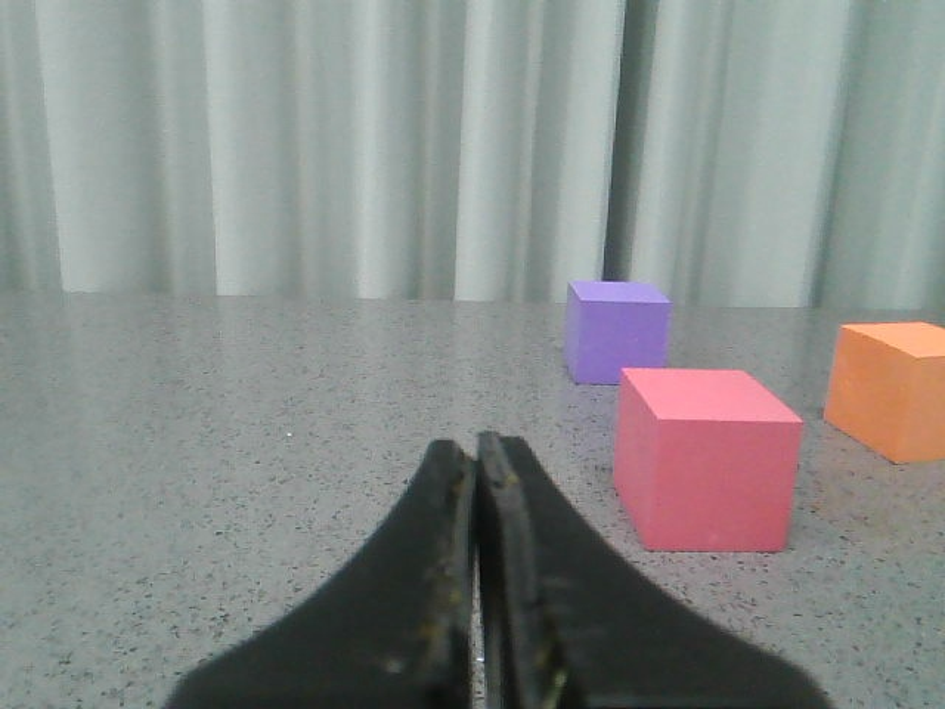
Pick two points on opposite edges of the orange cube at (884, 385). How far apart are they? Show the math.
Actual size ≈ 7.5 cm
Endpoints: (884, 324), (884, 455)
Size in pixels = 455 − 324 = 131 px
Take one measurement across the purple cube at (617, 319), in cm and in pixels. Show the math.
Actual size ≈ 7.2 cm
Endpoints: (615, 383), (619, 282)
Size in pixels = √((619 − 615)² + (383 − 282)²) = 101 px
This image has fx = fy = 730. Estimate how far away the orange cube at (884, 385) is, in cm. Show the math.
Depth = focal length × actual size / size in pixels = 730 × 7.5 / 131 = 41.8 cm
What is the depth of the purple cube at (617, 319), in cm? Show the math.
Depth = focal length × actual size / size in pixels = 730 × 7.2 / 101 = 52.0 cm
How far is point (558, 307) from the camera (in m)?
0.697
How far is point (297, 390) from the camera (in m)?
0.465
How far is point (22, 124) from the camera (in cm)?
64.8
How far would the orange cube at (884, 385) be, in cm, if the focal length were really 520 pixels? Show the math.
Depth = focal length × actual size / size in pixels = 520 × 7.5 / 131 = 29.8 cm
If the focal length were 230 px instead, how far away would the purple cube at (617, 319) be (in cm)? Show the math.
Depth = focal length × actual size / size in pixels = 230 × 7.2 / 101 = 16.4 cm
